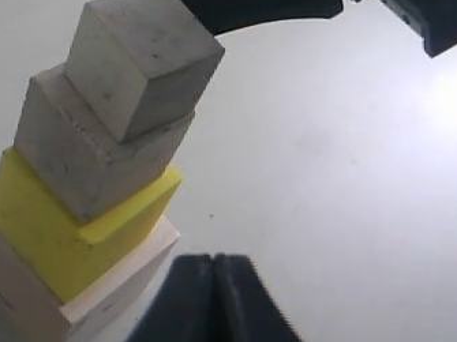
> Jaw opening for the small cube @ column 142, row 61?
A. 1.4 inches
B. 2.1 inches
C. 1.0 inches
B.
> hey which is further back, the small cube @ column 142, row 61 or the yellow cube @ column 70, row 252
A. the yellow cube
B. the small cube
A.
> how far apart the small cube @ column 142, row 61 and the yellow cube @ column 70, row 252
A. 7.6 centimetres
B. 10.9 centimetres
B.
